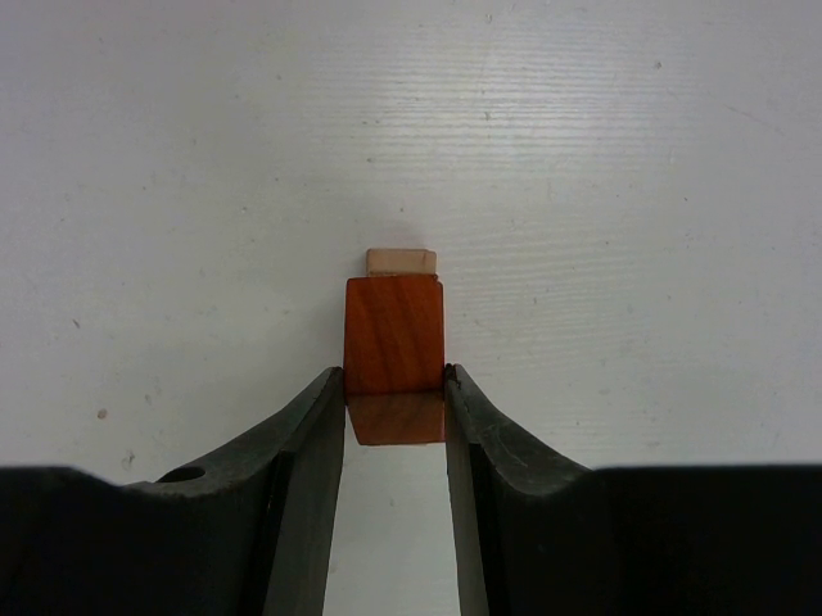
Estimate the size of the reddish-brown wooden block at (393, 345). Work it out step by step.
Real size ~ 3.8 cm
Edge pixels: (391, 275), (395, 393)
Apparent size = sqrt((395 - 391)**2 + (393 - 275)**2) = 118 px
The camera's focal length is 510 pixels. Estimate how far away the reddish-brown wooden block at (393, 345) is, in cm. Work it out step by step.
Depth = focal length * real size / apparent size = 510 * 3.8 / 118 = 16.4 cm
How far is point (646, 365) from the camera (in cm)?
26.5
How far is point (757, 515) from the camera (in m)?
0.032
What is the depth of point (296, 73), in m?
0.235
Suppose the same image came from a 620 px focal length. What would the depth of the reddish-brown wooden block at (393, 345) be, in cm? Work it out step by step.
Depth = focal length * real size / apparent size = 620 * 3.8 / 118 = 20.0 cm
